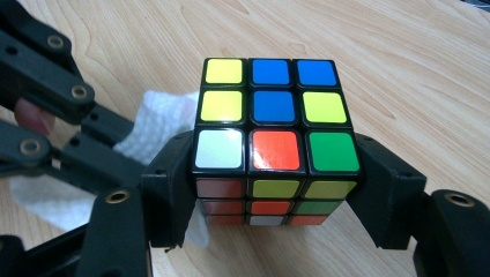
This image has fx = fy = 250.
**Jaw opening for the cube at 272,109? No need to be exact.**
2 inches

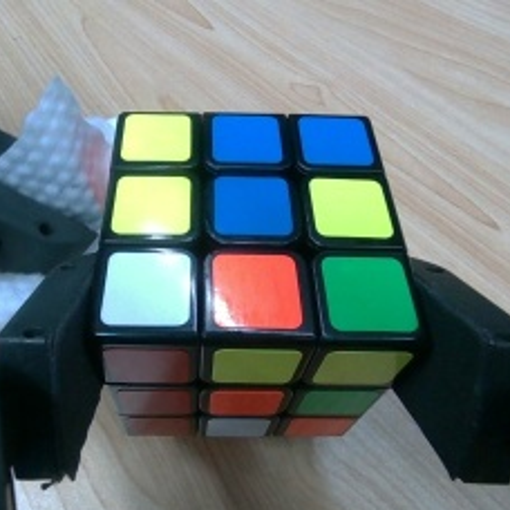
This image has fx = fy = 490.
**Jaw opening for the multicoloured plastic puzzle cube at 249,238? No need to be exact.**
2 inches

